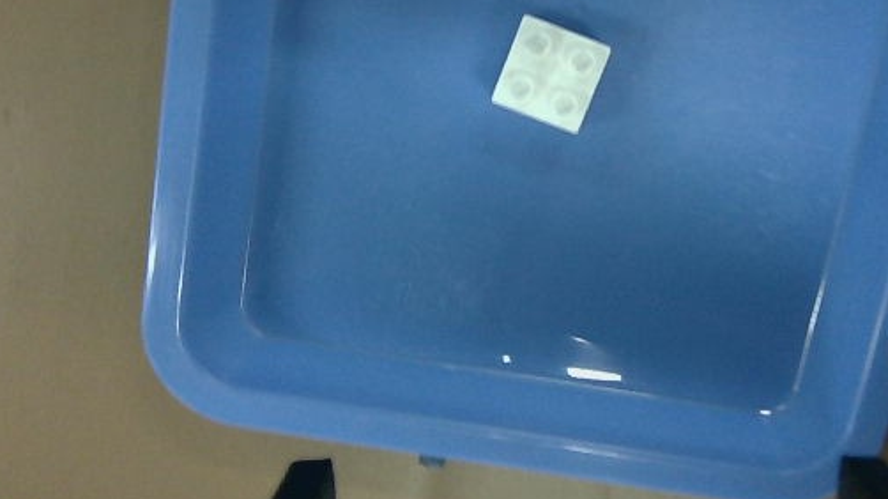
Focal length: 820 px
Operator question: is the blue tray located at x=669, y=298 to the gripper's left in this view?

no

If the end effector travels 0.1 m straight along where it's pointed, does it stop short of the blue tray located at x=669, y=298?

yes

